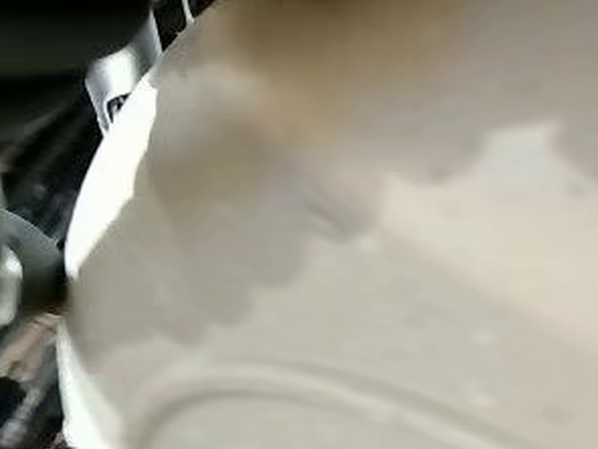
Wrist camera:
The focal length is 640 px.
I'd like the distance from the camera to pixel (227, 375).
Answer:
~9 cm
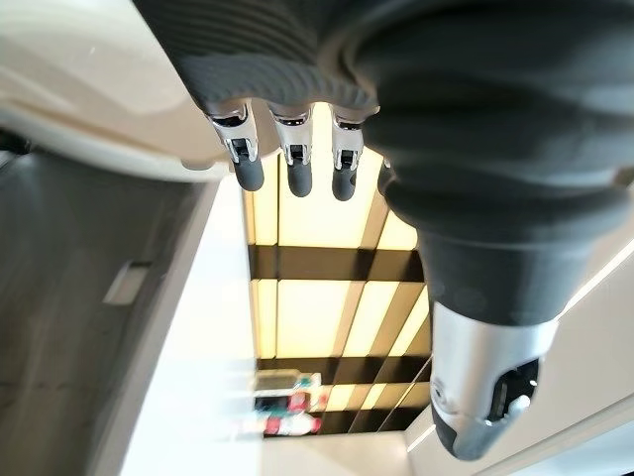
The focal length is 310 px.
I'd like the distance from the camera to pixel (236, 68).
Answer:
~8 cm
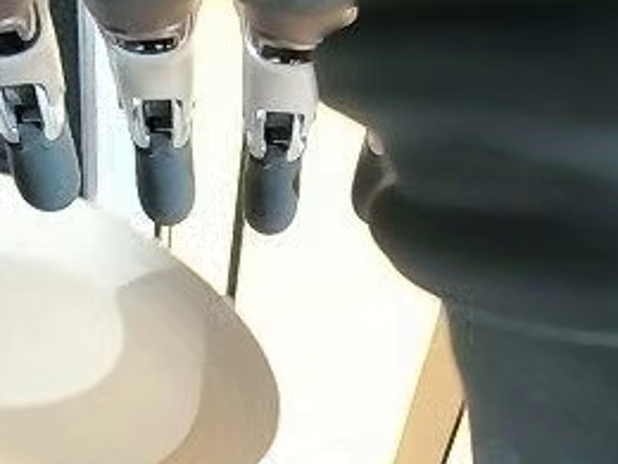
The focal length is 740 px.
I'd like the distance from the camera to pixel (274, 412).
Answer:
~36 cm
